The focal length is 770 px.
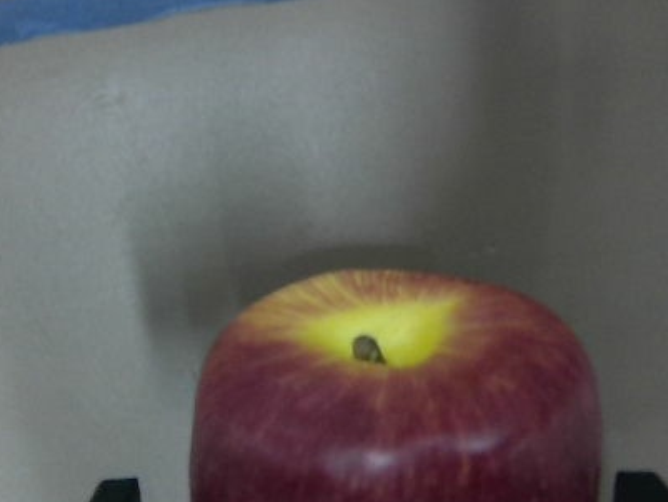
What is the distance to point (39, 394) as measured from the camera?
0.189 metres

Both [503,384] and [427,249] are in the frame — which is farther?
[427,249]

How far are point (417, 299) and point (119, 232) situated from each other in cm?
7.2

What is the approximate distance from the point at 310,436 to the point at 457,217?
7.3 cm

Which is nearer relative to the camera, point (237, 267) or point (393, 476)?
point (393, 476)

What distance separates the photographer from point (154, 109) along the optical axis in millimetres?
169

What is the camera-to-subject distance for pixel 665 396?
18.4 cm

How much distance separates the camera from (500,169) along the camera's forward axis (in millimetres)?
170

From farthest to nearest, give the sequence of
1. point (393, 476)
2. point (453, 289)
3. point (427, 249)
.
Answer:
point (427, 249) > point (453, 289) > point (393, 476)

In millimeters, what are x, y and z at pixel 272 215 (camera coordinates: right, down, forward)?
(-14, -8, 175)

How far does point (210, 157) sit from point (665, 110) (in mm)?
99

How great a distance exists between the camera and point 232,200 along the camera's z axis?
0.174 meters

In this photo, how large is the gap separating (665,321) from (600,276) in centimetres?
1.9

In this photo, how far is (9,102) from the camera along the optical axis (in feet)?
0.556

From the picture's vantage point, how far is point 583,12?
6.32 inches

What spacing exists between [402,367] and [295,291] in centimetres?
3.6

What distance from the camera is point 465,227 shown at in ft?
0.571

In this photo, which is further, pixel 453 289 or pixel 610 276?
pixel 610 276

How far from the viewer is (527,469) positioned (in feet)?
0.385

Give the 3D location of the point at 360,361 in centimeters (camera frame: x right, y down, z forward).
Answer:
(0.4, 1.8, 13.1)

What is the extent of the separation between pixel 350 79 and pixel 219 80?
0.029 metres

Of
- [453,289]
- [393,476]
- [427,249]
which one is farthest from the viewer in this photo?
[427,249]

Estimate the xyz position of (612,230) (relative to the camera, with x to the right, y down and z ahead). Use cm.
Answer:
(6.2, -0.5, 17.3)
